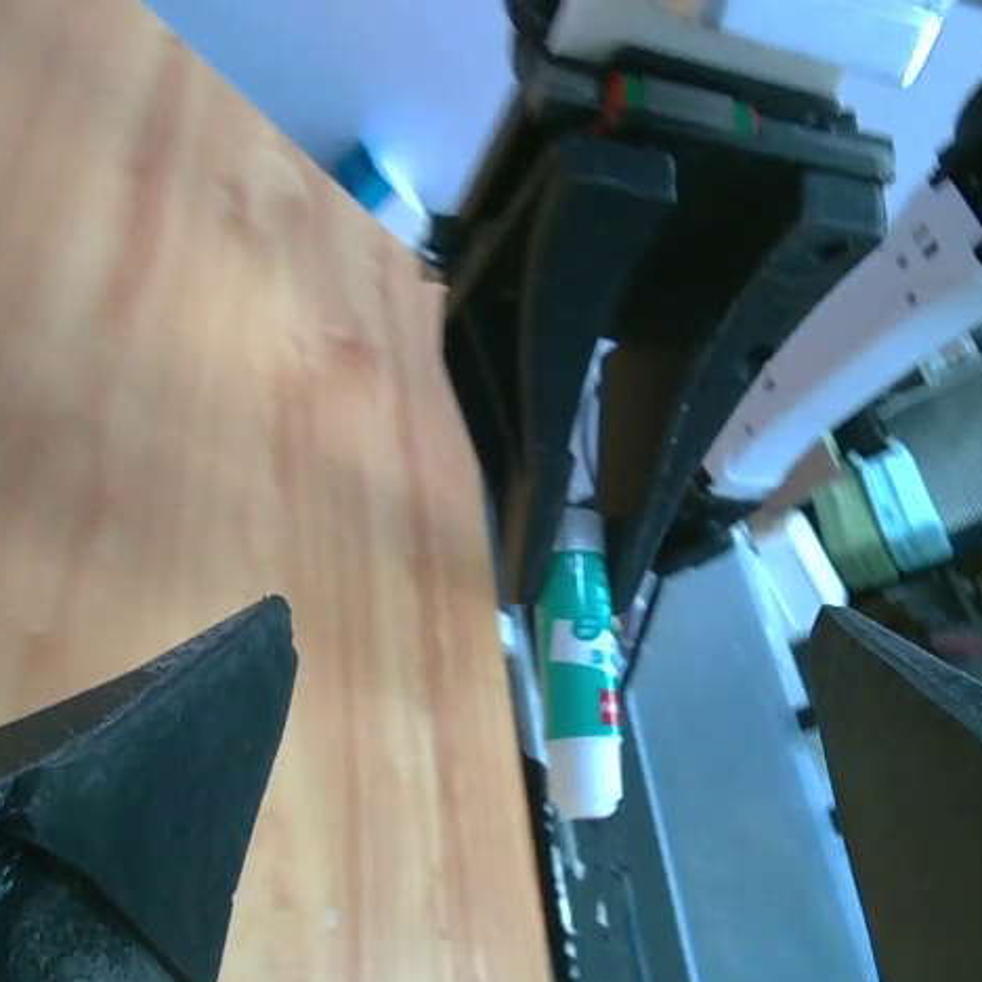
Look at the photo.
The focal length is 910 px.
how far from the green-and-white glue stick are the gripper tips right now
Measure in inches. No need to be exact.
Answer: 3 in
